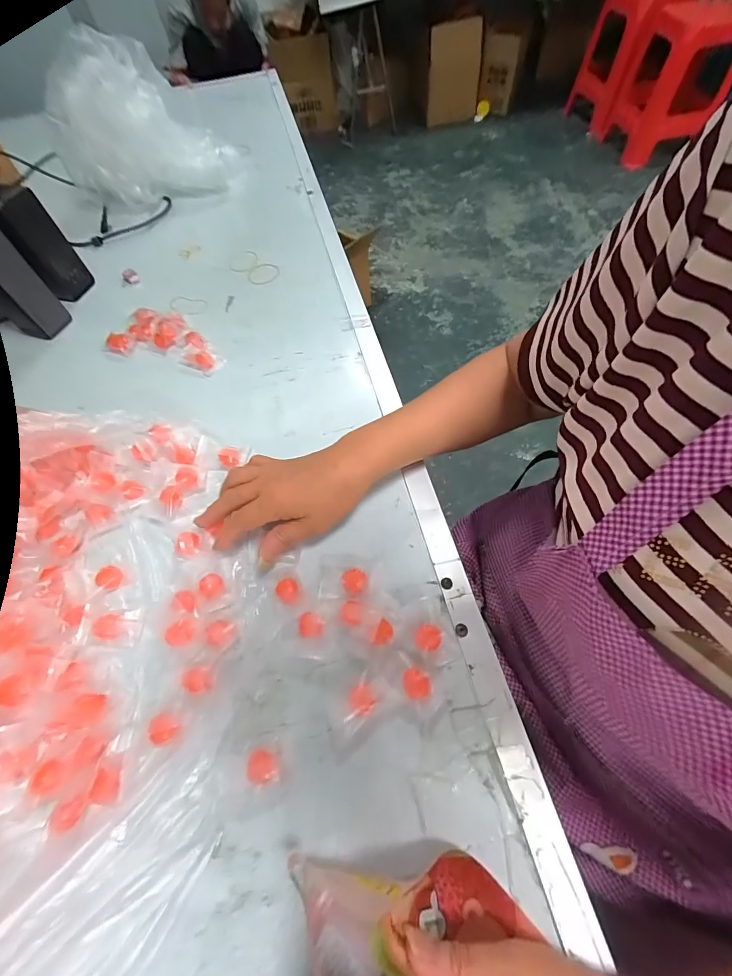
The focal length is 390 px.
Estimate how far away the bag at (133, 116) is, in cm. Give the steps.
Edges: (73, 26), (219, 191)
True span ~ 36.7 cm
Apparent span = sqrt((219 - 73)**2 + (191 - 26)**2) = 220 px
Depth = focal length * true span / apparent span = 390 * 36.7 / 220 = 65.1 cm
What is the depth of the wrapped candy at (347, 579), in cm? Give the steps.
Edges: (318, 581), (376, 581)
True span ~ 5.0 cm
Apparent span = 376 - 318 = 58 px
Depth = focal length * true span / apparent span = 390 * 5.0 / 58 = 33.6 cm
